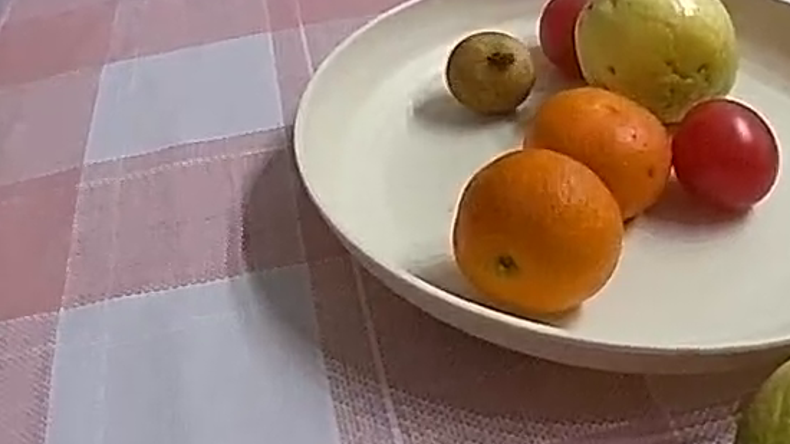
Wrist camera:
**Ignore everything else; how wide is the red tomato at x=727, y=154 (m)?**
Approximately 0.036 m

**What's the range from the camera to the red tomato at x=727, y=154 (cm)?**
Approximately 27.2 cm

